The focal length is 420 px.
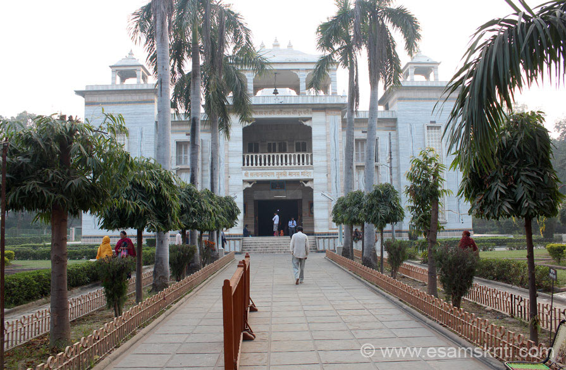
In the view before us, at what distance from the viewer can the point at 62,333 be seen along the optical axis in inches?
217

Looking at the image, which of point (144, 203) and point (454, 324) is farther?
point (144, 203)

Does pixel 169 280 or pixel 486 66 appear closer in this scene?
pixel 486 66

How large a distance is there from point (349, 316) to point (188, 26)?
384 inches

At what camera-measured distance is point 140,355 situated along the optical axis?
519 centimetres

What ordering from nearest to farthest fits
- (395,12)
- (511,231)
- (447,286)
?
(447,286) < (395,12) < (511,231)

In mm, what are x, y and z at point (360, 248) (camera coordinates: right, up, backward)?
(4421, -3594, -24031)

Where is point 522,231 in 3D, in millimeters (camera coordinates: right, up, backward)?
(22472, -4399, -39750)

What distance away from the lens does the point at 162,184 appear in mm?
8078

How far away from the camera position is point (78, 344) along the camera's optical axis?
4.38m

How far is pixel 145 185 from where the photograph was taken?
25.7 feet

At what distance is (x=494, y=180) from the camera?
5172 millimetres

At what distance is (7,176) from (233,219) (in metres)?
14.2

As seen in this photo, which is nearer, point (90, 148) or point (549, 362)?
point (549, 362)

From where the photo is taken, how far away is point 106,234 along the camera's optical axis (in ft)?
81.4

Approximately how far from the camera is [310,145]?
2895 centimetres

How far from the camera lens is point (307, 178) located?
2616cm

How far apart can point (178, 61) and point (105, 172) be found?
1026 cm

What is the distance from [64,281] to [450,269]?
239 inches

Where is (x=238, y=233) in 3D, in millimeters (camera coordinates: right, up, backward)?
(-2647, -2874, -25281)

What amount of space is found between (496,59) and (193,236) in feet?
35.8

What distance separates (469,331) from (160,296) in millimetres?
5092

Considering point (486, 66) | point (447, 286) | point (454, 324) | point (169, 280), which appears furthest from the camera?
point (169, 280)
